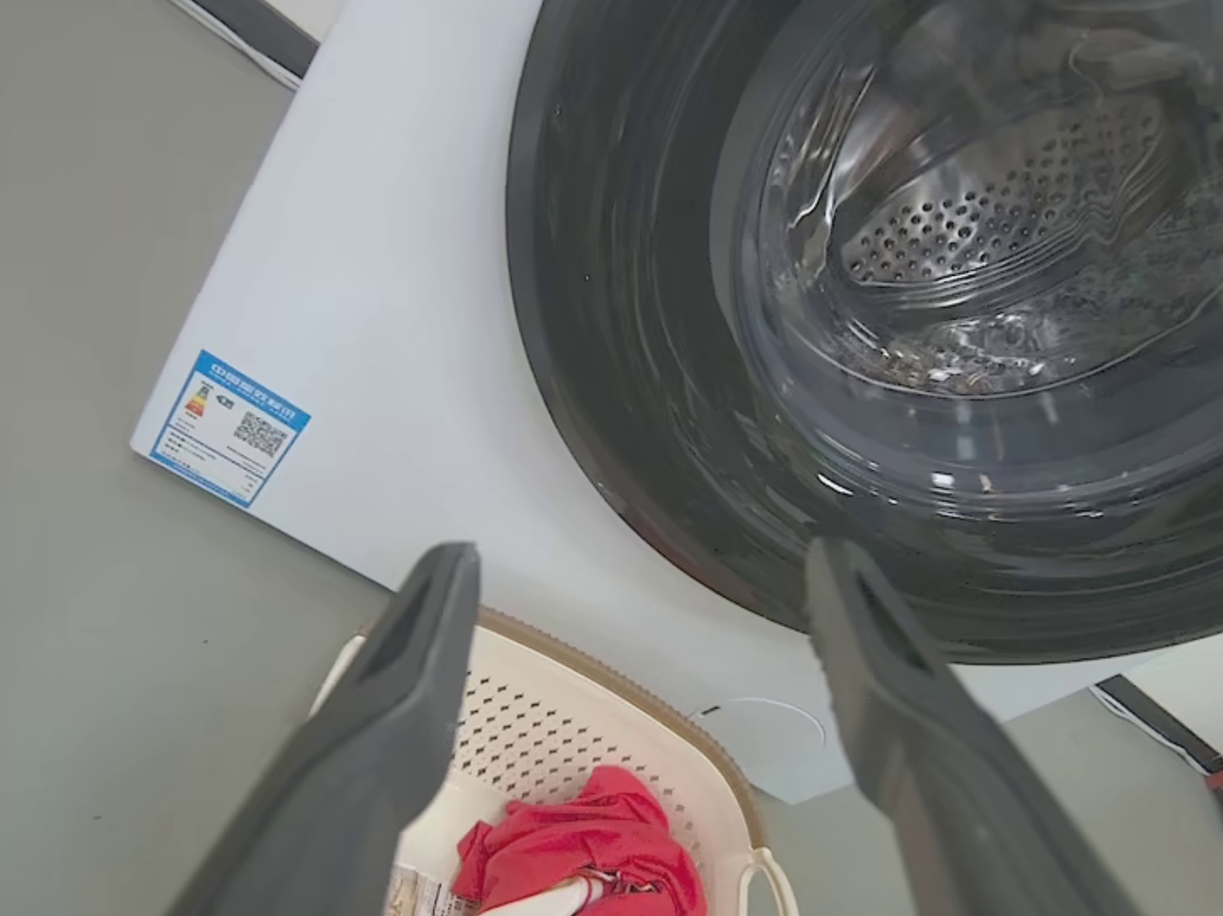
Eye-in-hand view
Width across the paper label located at [234, 423], please. Answer: 7.8 centimeters
